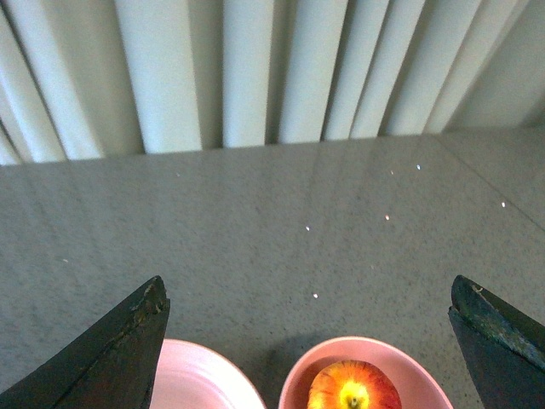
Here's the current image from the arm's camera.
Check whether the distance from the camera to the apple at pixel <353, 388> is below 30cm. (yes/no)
yes
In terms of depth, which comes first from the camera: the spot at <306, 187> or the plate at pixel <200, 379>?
the plate at pixel <200, 379>
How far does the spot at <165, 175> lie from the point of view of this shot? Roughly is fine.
52cm
